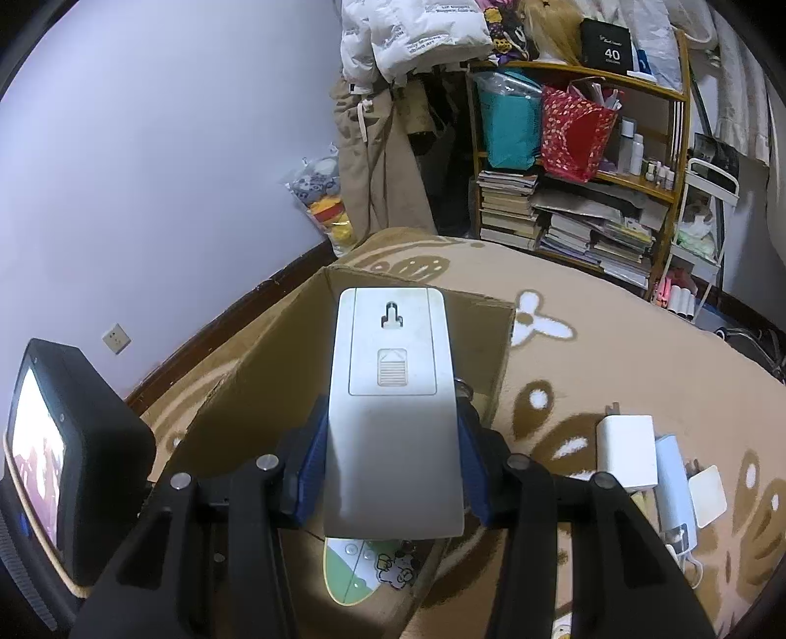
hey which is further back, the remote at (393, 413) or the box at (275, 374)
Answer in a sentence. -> Comparing the box at (275, 374) and the remote at (393, 413), the more distant object is the box.
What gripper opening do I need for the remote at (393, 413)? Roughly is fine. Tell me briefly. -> The breadth of the remote at (393, 413) is about 5 centimeters.
